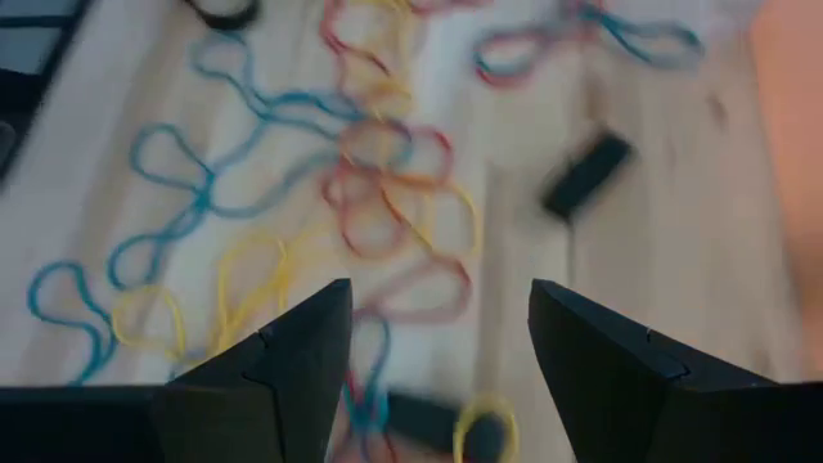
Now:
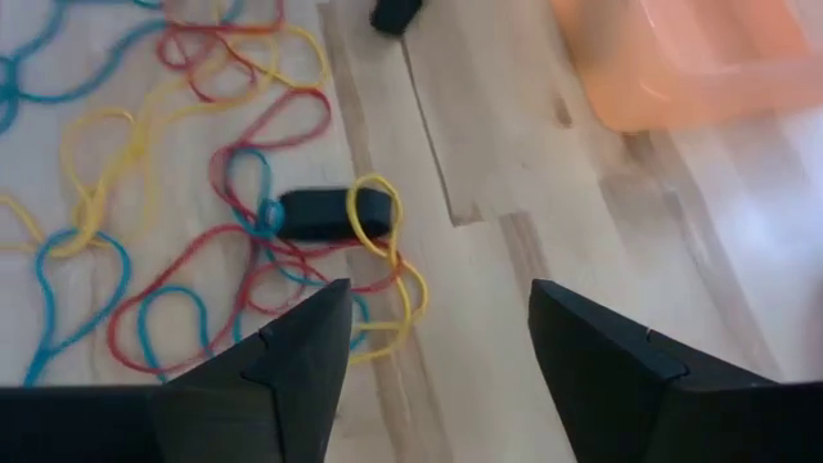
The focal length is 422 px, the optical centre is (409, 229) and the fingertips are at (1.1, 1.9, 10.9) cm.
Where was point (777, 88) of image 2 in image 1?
out of view
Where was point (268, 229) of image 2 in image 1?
[370, 417]
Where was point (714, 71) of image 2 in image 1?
out of view
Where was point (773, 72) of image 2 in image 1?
out of view
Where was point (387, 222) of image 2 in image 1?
[494, 459]
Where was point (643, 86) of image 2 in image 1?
out of view
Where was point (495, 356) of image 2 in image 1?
out of view
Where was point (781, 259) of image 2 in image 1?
out of view
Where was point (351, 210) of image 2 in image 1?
[458, 438]
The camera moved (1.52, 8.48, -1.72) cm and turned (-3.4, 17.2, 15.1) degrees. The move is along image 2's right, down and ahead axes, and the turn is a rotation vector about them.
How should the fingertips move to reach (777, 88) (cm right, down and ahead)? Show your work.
In image 1: out of view, so can't triangulate
Depth by eye ≈ 22.0 cm
Right of the camera ≈ 19.5 cm
Down from the camera ≈ -7.5 cm
Offset = (right, down, depth) - fingertips = (19.5, -7.5, 22.0) - (1.1, 1.9, 10.9) = (18.4, -9.4, 11.1) cm
Between the fingers? no
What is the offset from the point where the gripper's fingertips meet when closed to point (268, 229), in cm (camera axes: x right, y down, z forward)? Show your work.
In image 1: (370, 417)
Lens distortion: small
Corrected for the turn = (370, 417) rotated by (3.4, -17.2, -15.1) degrees = (290, 418)
Disparity in y = 418 - 229 = 189 px
Pixels from centre = 418 - 229 = 189 px
Depth = (focal length * move down - pixels from centre * move ahead) / disparity = (422 * 8.48 - 189 * (-1.72)) / 189 = (3578.56 - (-325.08)) / 189 = 3903.64 / 189 = 20.7 cm
Right of the camera = (x - centre x) * depth / focal length = (268 - 409) * 20.7 / 422 = -6.9 cm
Down from the camera = (y - centre y) * depth / focal length = (229 - 229) * 20.7 / 422 = 0.0 cm
Offset = (right, down, depth) - fingertips = (-6.9, 0.0, 20.7) - (1.1, 1.9, 10.9) = (-8.0, -1.9, 9.8) cm
Between the fingers? no
